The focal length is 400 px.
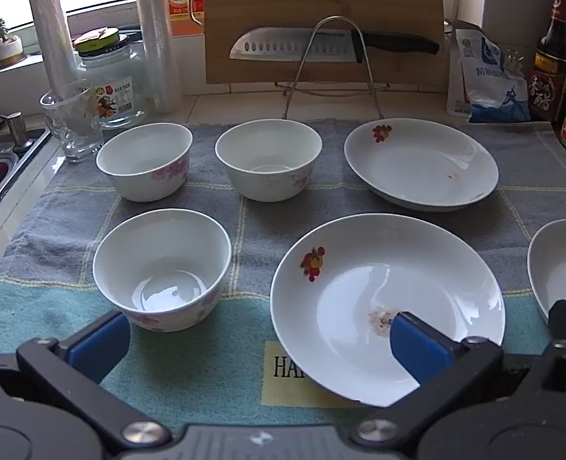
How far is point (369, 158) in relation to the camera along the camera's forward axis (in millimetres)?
456

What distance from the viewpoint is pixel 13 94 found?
2.016ft

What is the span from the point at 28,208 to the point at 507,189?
586 millimetres

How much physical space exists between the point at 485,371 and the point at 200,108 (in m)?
0.590

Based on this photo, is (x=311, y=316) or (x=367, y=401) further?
(x=311, y=316)

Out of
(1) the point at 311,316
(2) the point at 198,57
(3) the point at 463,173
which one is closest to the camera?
(1) the point at 311,316

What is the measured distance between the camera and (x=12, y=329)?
0.301 m

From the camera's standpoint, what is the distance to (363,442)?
6.0 cm

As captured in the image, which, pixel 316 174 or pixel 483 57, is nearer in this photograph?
pixel 316 174

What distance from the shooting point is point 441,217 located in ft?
1.280

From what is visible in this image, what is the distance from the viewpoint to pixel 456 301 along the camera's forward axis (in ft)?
0.993

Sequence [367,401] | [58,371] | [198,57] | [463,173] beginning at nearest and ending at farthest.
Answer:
[58,371] < [367,401] < [463,173] < [198,57]

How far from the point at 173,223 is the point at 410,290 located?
0.206 meters

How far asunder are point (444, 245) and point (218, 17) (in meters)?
0.421

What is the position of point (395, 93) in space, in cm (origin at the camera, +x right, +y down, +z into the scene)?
(19.1, -22.7, 62.7)

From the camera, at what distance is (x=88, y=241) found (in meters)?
0.374

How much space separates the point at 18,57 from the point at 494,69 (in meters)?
0.853

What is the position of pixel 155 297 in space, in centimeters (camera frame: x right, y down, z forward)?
(-10.6, 5.6, 31.9)

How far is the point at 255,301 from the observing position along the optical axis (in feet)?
1.061

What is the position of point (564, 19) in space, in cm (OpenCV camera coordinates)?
(43.0, -31.0, 43.0)

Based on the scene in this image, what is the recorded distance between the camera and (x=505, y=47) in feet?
1.858

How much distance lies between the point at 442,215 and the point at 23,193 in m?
0.518

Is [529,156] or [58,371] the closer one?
[58,371]
